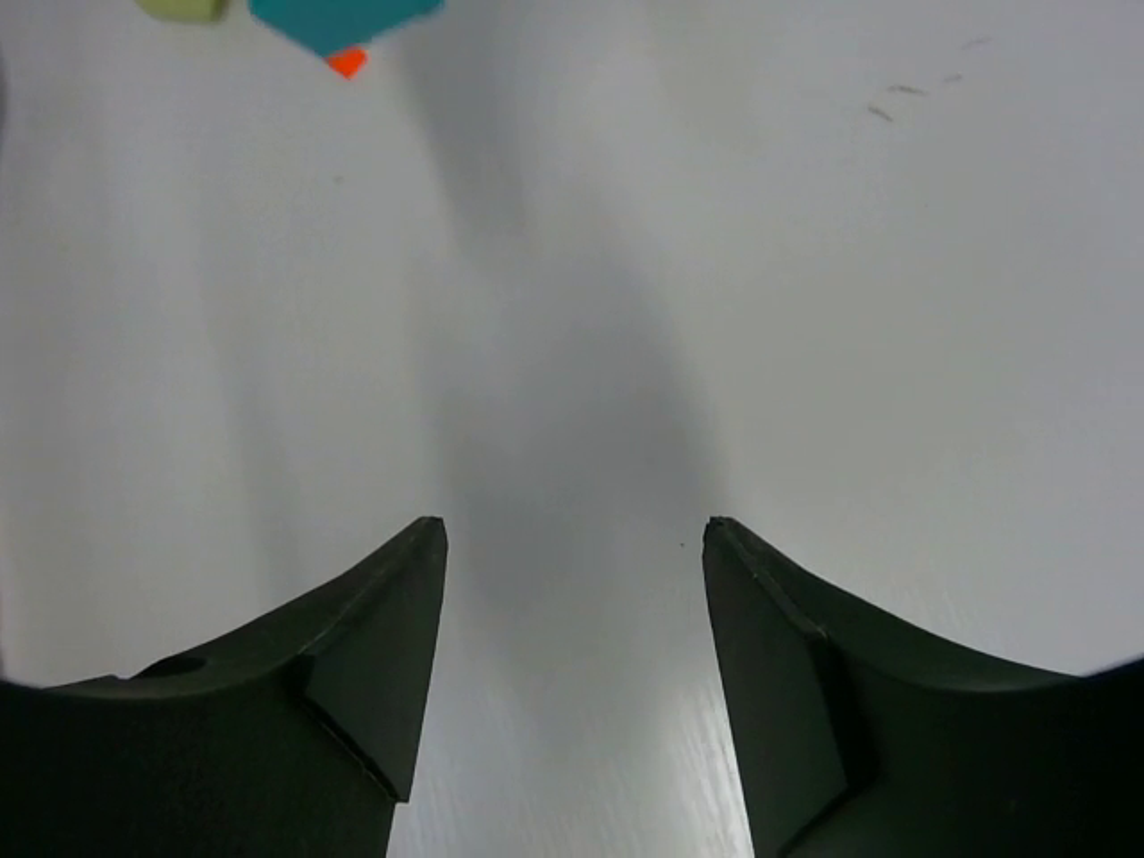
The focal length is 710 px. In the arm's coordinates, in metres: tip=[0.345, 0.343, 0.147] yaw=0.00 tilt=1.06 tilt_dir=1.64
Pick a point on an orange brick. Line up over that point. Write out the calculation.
Orange brick: pixel (347, 63)
Where the gripper would land: (619, 559)
Gap right in the picture ~ -0.134 m
Gap up in the picture ~ 0.250 m
Picture right, in the arm's axes = (cos(yaw), sin(yaw)) = (cos(0.00), sin(0.00)) = (1.000, 0.000)
Picture up, in the arm's axes = (-sin(yaw), cos(yaw)) = (0.000, 1.000)
Move = gap right * picture right + gap up * picture up = -0.134 * (1.000, 0.000) + 0.250 * (0.000, 1.000) = (-0.134, 0.250) m
Goal = tip + move = (0.345, 0.343) + (-0.134, 0.250) = (0.211, 0.593) m
Distance to move = sqrt((-0.134)**2 + 0.250**2) = 0.284 m
Lined up before moving (within 0.02 m)? 0.284 >= 0.02, so no
